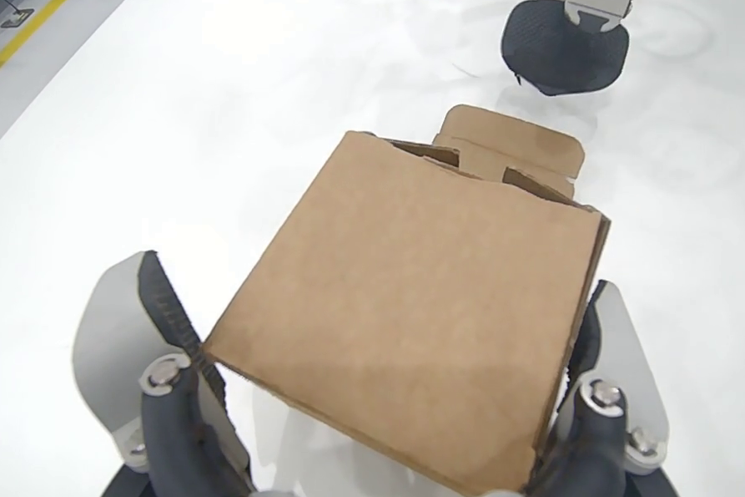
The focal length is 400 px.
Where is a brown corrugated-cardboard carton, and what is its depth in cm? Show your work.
Pixel: (413, 308)
Edge pixels: (298, 203), (572, 344)
Apparent span = sqrt((572 - 298)^2 + (344 - 203)^2) = 308 px
Real span: about 8.2 cm
Distance = focal length * real span / apparent span = 400 * 8.2 / 308 = 10.6 cm
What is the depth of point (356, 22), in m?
0.289
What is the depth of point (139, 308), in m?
0.085
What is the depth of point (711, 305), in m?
0.178
